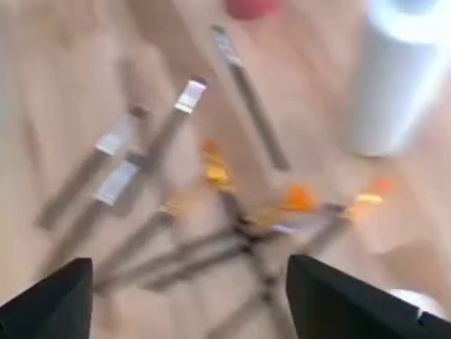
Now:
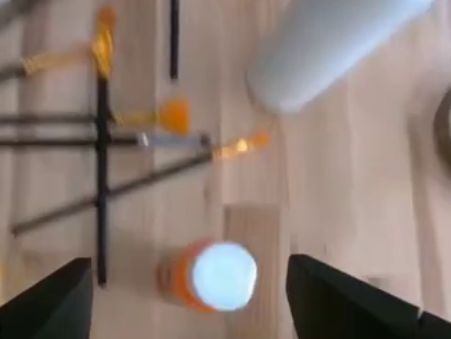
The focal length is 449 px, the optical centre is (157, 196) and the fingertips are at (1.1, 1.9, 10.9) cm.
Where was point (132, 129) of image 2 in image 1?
[266, 224]
